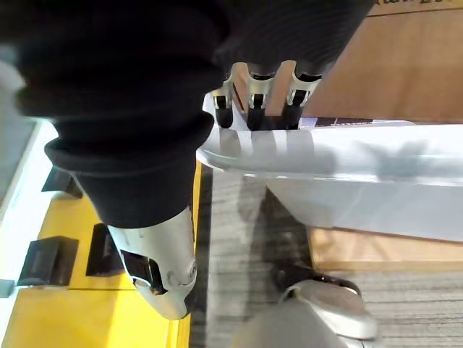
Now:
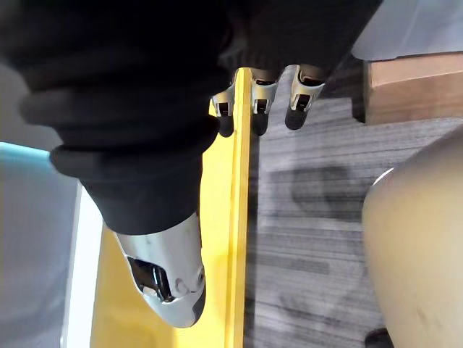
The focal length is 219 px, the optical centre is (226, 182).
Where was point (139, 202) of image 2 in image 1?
on the gripper
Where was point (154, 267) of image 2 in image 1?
on the gripper
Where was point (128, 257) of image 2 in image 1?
on the gripper
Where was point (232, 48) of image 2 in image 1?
on the gripper
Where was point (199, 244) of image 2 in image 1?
on the gripper
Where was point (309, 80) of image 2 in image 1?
on the gripper
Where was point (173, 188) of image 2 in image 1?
on the gripper
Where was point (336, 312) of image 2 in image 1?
out of view
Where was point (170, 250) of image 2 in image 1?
on the gripper
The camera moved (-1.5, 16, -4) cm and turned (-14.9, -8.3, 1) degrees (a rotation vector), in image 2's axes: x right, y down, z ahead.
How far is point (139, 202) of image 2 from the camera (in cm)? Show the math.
Match in image 1: it moves with the camera, so can't triangulate
Depth by eye ≈ 6.1 cm
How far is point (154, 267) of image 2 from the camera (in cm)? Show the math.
Match in image 1: it moves with the camera, so can't triangulate
Depth by eye ≈ 7.5 cm
